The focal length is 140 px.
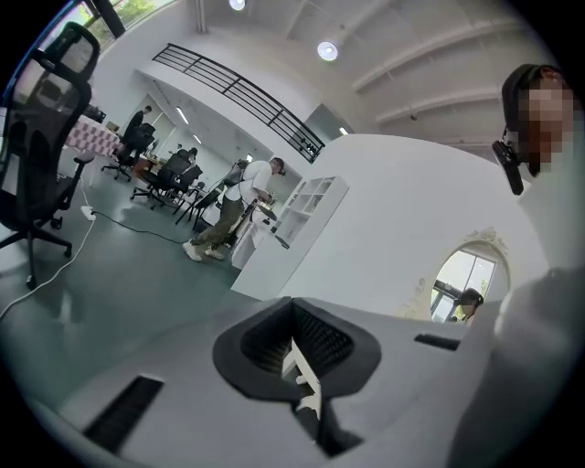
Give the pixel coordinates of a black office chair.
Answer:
(46, 137)

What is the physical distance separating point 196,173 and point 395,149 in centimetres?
368.7

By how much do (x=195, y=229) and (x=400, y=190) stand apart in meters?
3.037

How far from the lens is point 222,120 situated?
2706 mm

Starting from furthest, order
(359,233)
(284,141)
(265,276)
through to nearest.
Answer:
(284,141), (265,276), (359,233)

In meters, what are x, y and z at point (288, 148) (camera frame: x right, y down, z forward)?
(-0.096, -2.157, 3.302)

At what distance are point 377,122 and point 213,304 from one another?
7.200 m

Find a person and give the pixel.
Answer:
(242, 206)

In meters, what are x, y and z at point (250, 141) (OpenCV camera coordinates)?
(-1.079, -2.352, 3.171)

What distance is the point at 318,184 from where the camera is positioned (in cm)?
203.8

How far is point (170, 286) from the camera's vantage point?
89.5 cm

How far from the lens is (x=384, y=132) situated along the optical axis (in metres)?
4.345

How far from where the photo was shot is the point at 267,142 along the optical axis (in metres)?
3.058

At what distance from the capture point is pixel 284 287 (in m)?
1.690

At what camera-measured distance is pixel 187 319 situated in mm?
757

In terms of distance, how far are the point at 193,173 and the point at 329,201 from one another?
2.939 m

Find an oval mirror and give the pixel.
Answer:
(466,280)

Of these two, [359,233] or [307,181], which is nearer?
[359,233]

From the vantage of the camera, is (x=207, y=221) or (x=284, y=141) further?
(x=284, y=141)

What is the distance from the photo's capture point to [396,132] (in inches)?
156.64
